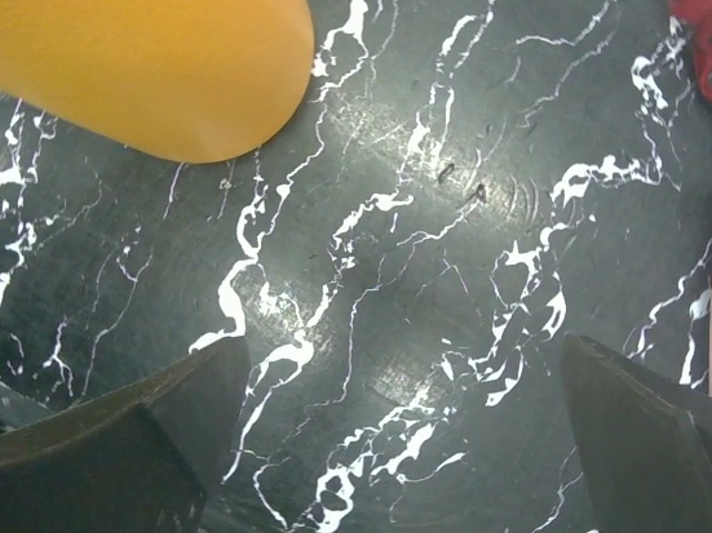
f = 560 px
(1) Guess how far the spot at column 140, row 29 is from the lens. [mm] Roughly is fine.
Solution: 173 mm.
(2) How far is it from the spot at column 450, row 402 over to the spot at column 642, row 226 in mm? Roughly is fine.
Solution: 151 mm.
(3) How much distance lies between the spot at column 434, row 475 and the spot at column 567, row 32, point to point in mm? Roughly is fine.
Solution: 265 mm.
